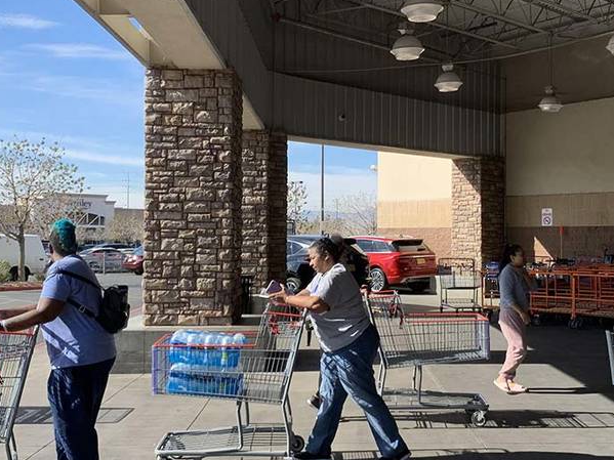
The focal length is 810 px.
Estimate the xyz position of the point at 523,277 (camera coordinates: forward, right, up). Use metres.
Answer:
(9.41, 2.50, -0.54)

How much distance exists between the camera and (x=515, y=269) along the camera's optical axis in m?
9.34

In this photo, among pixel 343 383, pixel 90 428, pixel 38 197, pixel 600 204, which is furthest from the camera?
pixel 38 197

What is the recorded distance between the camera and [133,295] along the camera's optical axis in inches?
1041

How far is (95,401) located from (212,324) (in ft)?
19.8

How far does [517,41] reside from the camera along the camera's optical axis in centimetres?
2594

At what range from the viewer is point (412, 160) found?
3101 cm

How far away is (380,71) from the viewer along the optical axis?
76.6 feet

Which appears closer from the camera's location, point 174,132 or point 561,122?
point 174,132

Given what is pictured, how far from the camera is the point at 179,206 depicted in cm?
1137

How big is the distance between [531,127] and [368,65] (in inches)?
258

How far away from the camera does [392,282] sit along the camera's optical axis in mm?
23607

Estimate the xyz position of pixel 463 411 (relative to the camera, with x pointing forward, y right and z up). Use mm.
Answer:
(8219, 1581, -1827)

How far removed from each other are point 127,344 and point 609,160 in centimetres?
1817

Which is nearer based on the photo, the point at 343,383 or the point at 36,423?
the point at 343,383

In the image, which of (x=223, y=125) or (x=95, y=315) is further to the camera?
(x=223, y=125)

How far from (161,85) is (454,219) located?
17.3 metres

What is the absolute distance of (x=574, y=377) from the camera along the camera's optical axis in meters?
10.2

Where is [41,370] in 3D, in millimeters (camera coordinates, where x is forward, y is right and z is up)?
(11003, -3565, -1885)

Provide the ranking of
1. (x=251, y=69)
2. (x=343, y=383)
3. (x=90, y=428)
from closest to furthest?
(x=90, y=428) → (x=343, y=383) → (x=251, y=69)

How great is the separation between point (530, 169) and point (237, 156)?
54.4 feet

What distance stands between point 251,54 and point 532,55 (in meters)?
14.1

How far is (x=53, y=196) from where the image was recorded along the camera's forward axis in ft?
107
